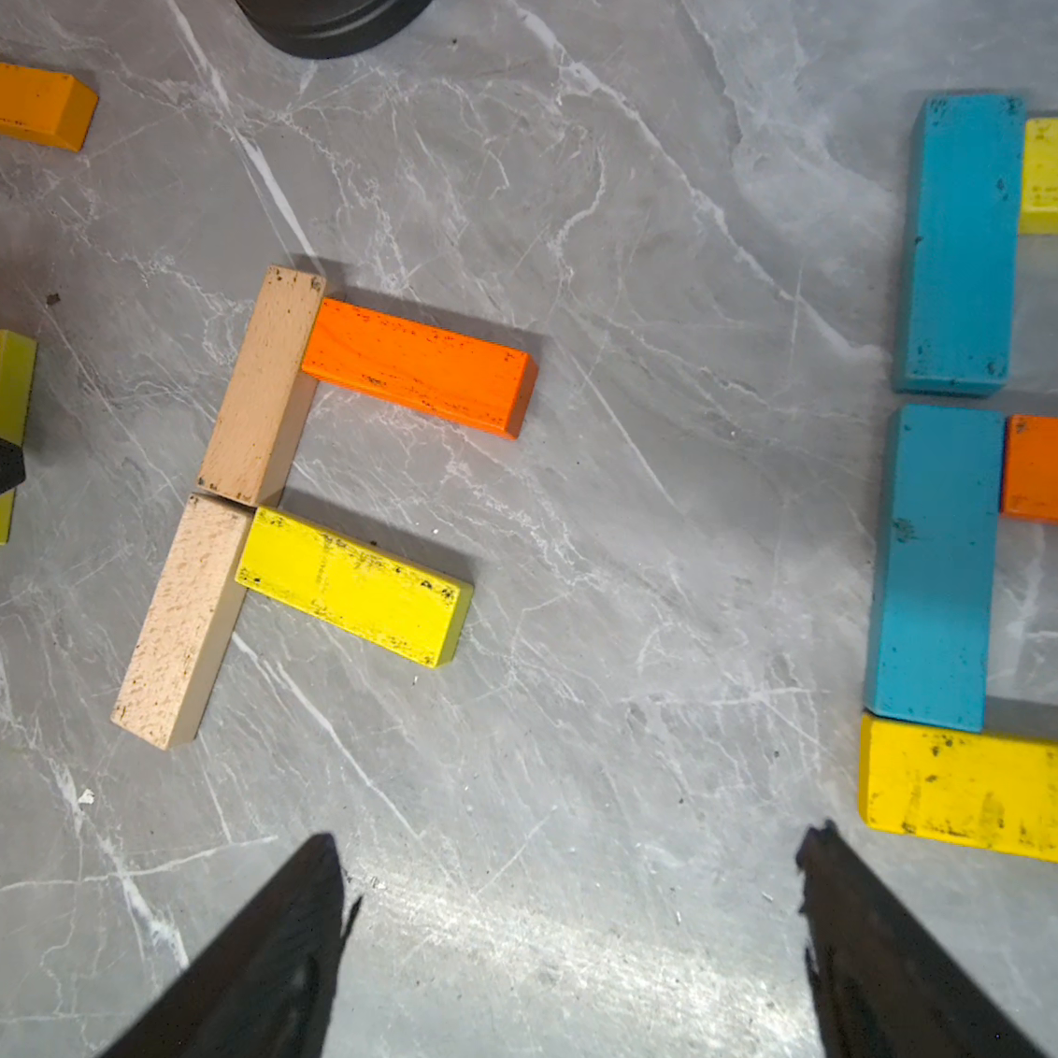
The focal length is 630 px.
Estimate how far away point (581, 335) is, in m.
0.24
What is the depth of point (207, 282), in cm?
28.3
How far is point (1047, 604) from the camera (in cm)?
19.5
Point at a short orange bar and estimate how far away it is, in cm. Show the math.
Location: (459, 377)
Edges: (409, 406), (431, 327)
Size in the image = √((431 − 409)² + (406 − 327)²) = 82 px
Actual size ≈ 2.9 cm
Distance from the camera = focal length × actual size ÷ size in the image = 630 × 2.9 ÷ 82 = 22.3 cm
